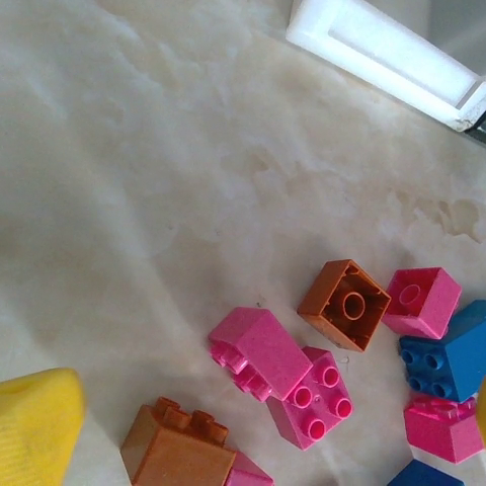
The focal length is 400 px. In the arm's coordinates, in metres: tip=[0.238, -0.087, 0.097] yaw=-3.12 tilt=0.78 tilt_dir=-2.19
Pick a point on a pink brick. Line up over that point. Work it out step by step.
Pink brick: pixel (253, 344)
Where the gripper would land: (177, 352)
Error right in the picture: about 0.019 m
Error up in the picture: about 0.006 m
Picture right, in the arm's axes = (cos(yaw), sin(yaw)) = (cos(-3.12), sin(-3.12)) = (-1.000, -0.022)
Picture up, in the arm's axes = (-sin(yaw), cos(yaw)) = (0.022, -1.000)
Move = error right * picture right + error up * picture up = 0.019 * (-1.000, -0.022) + 0.006 * (0.022, -1.000) = (-0.019, -0.006) m
New position = tip + move = (0.238, -0.087) + (-0.019, -0.006) = (0.219, -0.093) m
Length of the move = sqrt((-0.019)^2 + (-0.006)^2) = 0.01992 m
Lined up before the move (within 0.02 m)? 0.01992 < 0.02, so yes
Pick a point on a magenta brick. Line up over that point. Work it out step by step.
Magenta brick: pixel (423, 294)
Where the gripper would land: (177, 352)
Error right in the picture: about 0.116 m
Error up in the picture: about 0.026 m
Picture right, in the arm's axes = (cos(yaw), sin(yaw)) = (cos(-3.12), sin(-3.12)) = (-1.000, -0.022)
Picture up, in the arm's axes = (-sin(yaw), cos(yaw)) = (0.022, -1.000)
Move = error right * picture right + error up * picture up = 0.116 * (-1.000, -0.022) + 0.026 * (0.022, -1.000) = (-0.115, -0.029) m
New position = tip + move = (0.238, -0.087) + (-0.115, -0.029) = (0.123, -0.116) m
Length of the move = sqrt((-0.115)^2 + (-0.029)^2) = 0.119 m
Lined up before the move (within 0.02 m)? 0.119 >= 0.02, so no
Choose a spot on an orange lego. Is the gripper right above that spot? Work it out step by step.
Orange lego: pixel (345, 304)
Where the gripper would land: (177, 352)
Error right in the picture: about 0.077 m
Error up in the picture: about 0.020 m
Picture right, in the arm's axes = (cos(yaw), sin(yaw)) = (cos(-3.12), sin(-3.12)) = (-1.000, -0.022)
Picture up, in the arm's axes = (-sin(yaw), cos(yaw)) = (0.022, -1.000)
Move = error right * picture right + error up * picture up = 0.077 * (-1.000, -0.022) + 0.020 * (0.022, -1.000) = (-0.077, -0.022) m
New position = tip + move = (0.238, -0.087) + (-0.077, -0.022) = (0.161, -0.109) m
Length of the move = sqrt((-0.077)^2 + (-0.022)^2) = 0.080 m
Lined up (within 0.02 m)? 0.080 >= 0.02, so no
